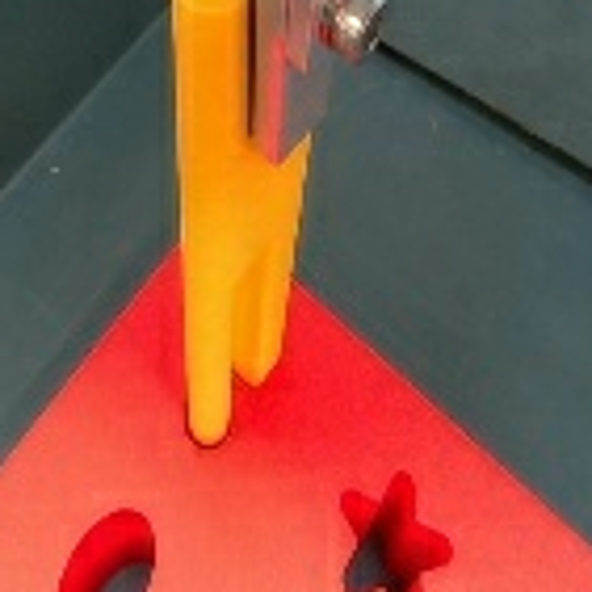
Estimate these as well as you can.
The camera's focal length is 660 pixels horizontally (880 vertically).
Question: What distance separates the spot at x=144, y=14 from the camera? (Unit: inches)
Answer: 14.8 inches

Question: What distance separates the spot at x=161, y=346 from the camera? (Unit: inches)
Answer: 9.7 inches

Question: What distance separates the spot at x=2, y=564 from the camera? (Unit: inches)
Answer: 8.2 inches

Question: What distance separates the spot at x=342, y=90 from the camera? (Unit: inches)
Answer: 14.8 inches

